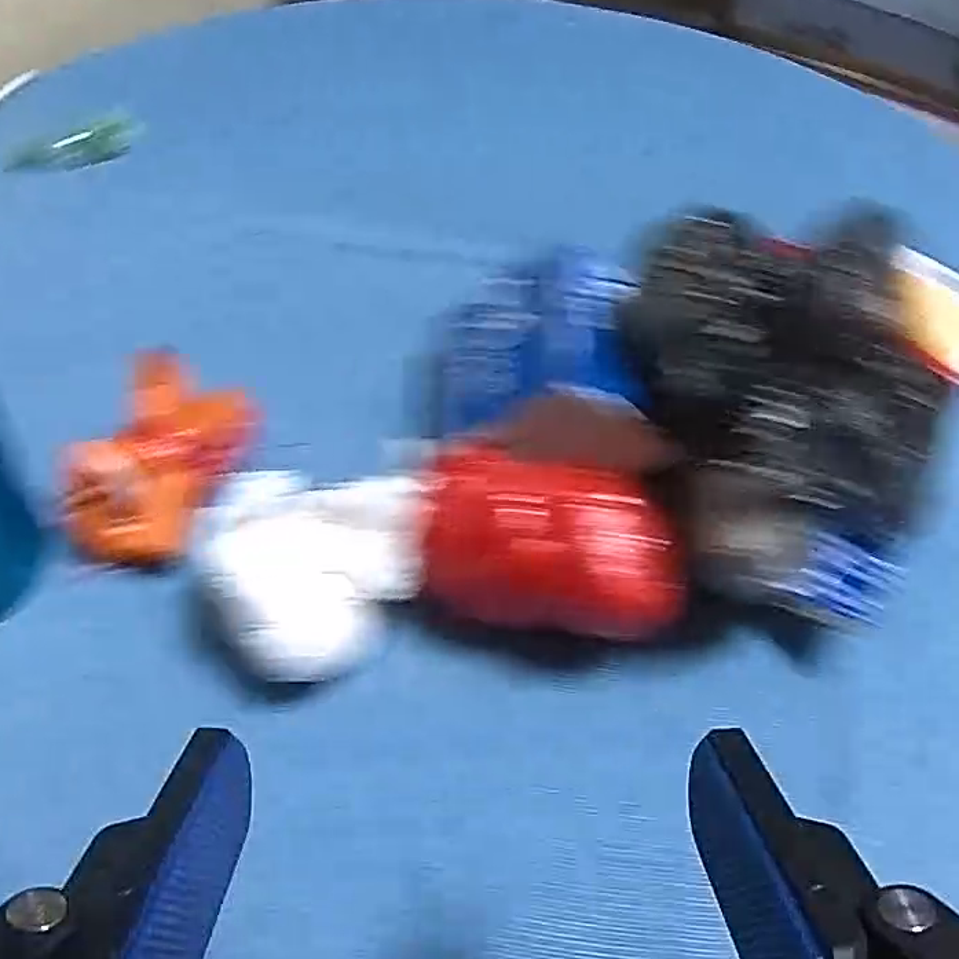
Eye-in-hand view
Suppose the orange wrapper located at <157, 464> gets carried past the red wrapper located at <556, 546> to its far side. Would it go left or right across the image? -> right
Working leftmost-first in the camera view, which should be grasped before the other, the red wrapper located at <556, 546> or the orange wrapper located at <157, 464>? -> the orange wrapper
